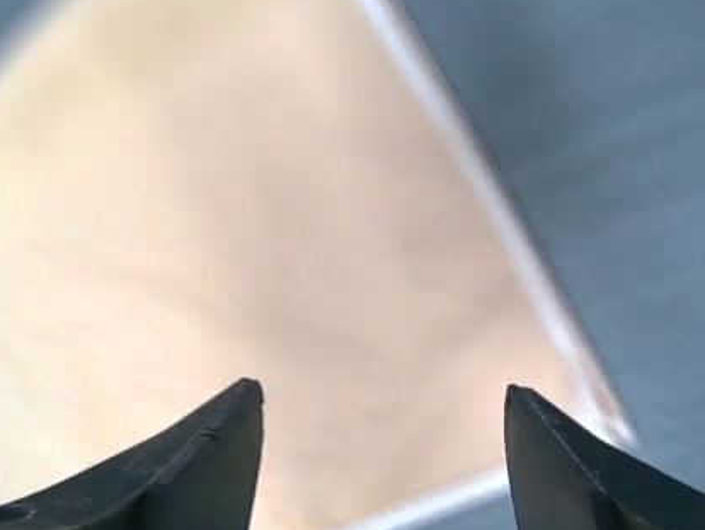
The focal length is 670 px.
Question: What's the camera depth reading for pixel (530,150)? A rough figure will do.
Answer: 21 centimetres.

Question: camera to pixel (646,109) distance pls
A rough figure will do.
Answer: 20 centimetres.

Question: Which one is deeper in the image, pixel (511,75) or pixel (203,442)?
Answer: Pixel (511,75).

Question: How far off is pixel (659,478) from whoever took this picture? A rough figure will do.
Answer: 9 centimetres.

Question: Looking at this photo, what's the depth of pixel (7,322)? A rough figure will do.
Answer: 32 centimetres.

